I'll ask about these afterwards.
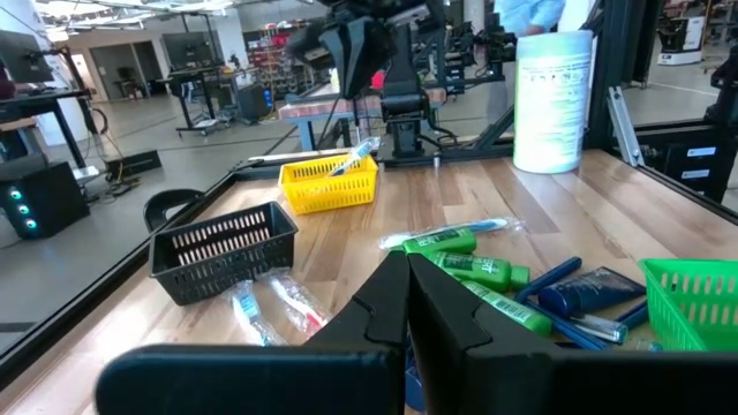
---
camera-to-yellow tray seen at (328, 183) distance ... 22.4 inches
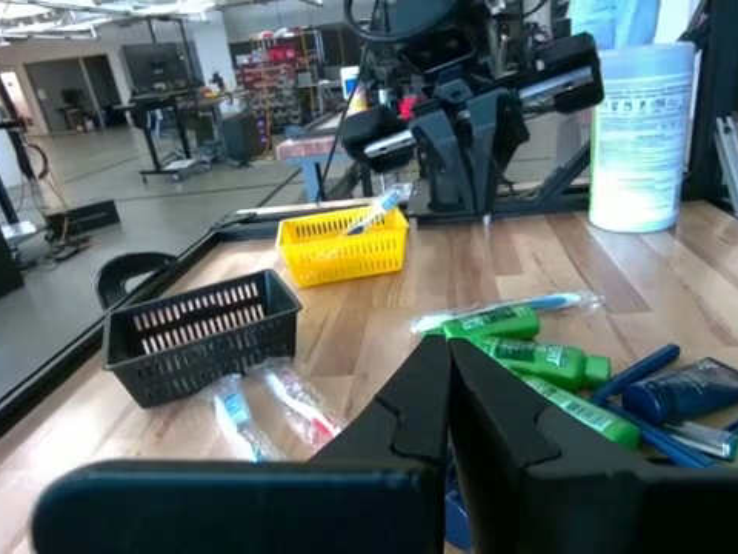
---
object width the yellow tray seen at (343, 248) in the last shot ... 5.7 inches
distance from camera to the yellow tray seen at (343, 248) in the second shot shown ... 22.5 inches
